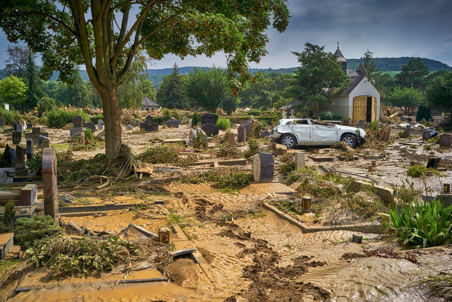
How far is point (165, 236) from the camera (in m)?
5.953
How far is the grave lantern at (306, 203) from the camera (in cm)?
828.9
